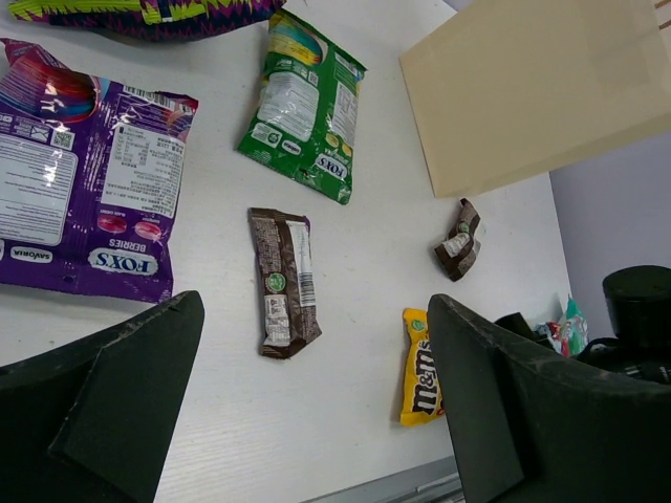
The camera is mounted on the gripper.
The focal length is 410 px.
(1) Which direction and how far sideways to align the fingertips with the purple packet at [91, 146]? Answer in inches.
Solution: left: 6.0in
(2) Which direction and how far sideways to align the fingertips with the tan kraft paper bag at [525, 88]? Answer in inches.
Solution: right: 8.5in
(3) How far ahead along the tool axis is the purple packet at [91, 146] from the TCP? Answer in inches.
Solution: ~5.8in
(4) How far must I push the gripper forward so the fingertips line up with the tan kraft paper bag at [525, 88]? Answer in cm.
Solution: ~33.6cm
